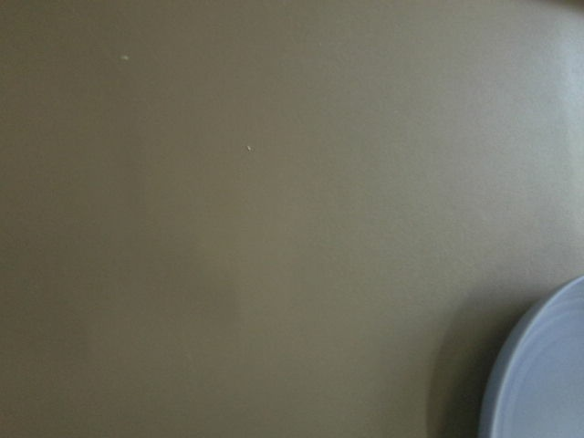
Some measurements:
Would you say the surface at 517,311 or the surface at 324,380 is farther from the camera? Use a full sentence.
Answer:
Comparing the surface at 324,380 and the surface at 517,311, the more distant object is the surface at 517,311.
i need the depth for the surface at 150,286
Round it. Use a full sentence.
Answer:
From the look of it, the surface at 150,286 is 21 centimeters from the camera.
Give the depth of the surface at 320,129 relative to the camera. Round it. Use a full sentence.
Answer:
The depth of the surface at 320,129 is 24 centimeters.
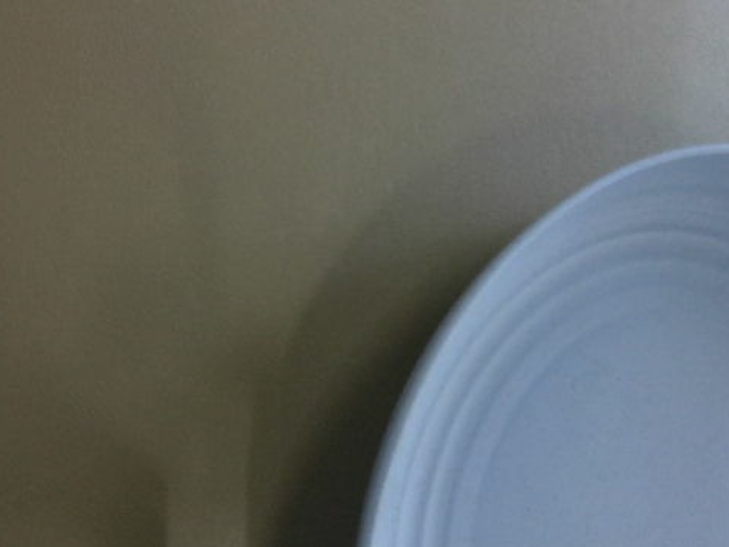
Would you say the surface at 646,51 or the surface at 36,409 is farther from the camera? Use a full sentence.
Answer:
Comparing the surface at 36,409 and the surface at 646,51, the more distant object is the surface at 646,51.
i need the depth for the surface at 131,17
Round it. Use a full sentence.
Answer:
From the look of it, the surface at 131,17 is 16 centimeters from the camera.
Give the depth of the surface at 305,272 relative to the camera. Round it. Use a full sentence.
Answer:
The depth of the surface at 305,272 is 18 centimeters.
